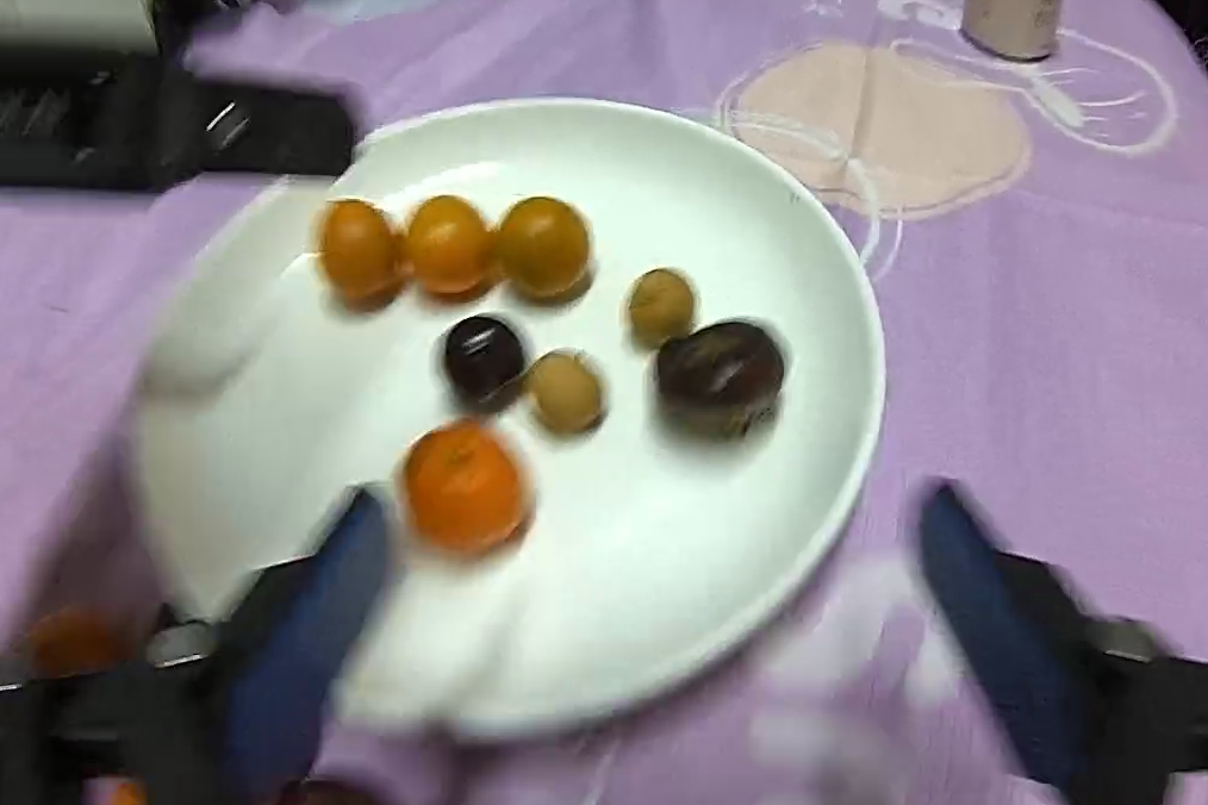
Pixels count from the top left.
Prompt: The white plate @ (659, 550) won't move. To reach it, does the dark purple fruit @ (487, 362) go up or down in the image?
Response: Down.

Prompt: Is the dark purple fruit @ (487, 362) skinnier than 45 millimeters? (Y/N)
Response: Y.

